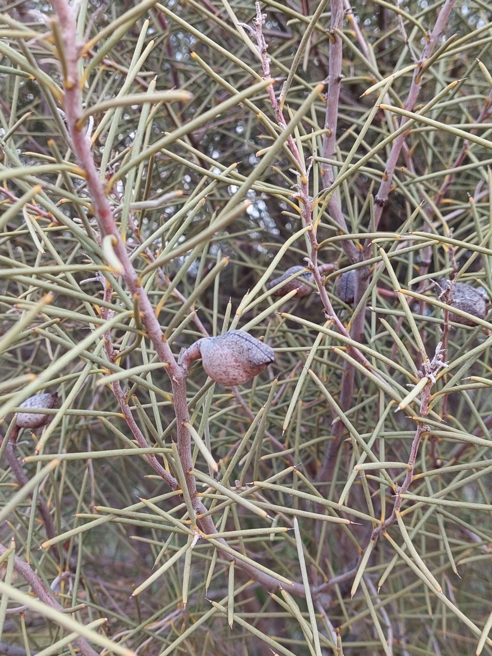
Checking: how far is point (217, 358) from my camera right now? 26.1 centimeters
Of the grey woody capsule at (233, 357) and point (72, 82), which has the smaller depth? Point (72, 82)
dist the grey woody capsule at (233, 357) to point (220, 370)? 0.6 centimeters
